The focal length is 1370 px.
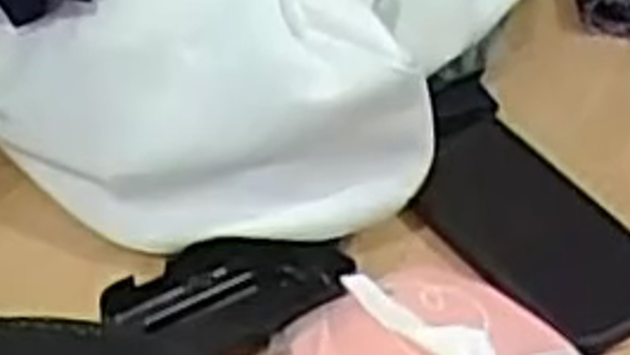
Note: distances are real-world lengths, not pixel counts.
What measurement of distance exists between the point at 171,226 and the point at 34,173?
2.83 inches

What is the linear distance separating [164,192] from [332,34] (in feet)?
0.346

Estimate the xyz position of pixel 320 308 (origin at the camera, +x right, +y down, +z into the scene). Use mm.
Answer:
(2, 54, 560)

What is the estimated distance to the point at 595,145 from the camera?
71.0 cm

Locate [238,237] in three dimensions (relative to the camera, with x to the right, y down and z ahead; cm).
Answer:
(-3.4, 2.7, 60.8)

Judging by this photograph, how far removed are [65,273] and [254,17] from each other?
144 mm

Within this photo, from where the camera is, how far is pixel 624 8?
2.581 ft

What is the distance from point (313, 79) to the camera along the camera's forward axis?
559mm

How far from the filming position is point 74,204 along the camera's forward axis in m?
0.629

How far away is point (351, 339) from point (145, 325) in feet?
0.309

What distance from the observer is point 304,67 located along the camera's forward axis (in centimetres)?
56.0

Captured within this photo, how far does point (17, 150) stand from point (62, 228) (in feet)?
0.138

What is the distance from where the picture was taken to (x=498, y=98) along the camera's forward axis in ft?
2.323

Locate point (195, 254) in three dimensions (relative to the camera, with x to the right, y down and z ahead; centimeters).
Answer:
(-5.3, 3.4, 60.6)

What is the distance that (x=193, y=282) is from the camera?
1.962ft

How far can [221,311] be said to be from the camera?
23.34 inches

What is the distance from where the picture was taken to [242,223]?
1.983 feet
